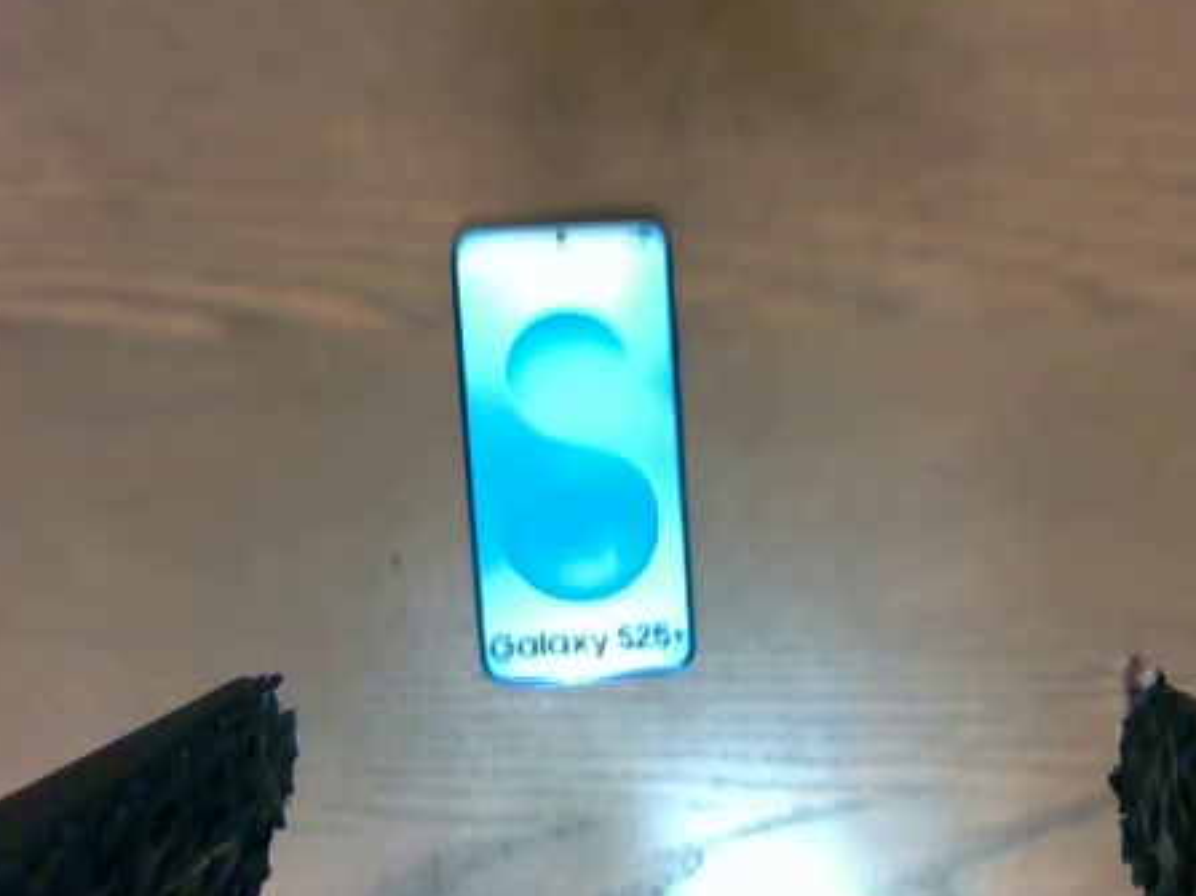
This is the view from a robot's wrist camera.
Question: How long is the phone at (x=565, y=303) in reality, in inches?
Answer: 6.3 in

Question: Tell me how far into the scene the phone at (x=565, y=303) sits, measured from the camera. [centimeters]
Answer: 29.9 cm

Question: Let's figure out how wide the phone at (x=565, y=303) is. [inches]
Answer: 2.9 in

